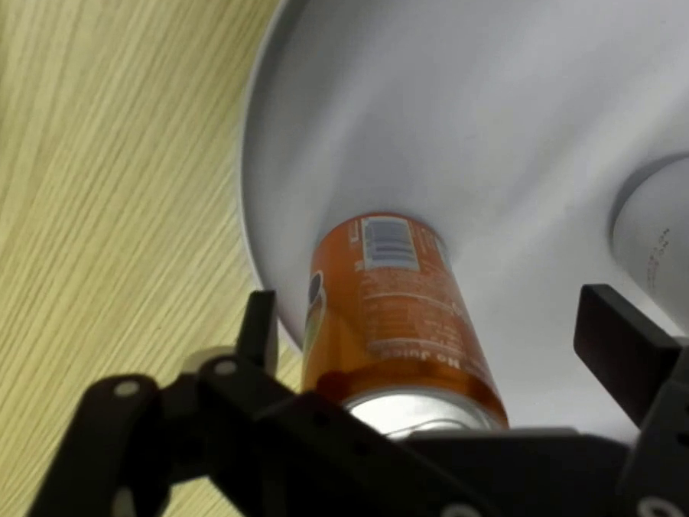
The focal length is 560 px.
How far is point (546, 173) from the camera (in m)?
0.216
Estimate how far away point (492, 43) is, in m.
0.194
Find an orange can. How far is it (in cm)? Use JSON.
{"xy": [394, 355], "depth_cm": 14.7}
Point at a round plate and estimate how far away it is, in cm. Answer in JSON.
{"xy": [472, 105], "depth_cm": 20.4}
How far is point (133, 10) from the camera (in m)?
0.196
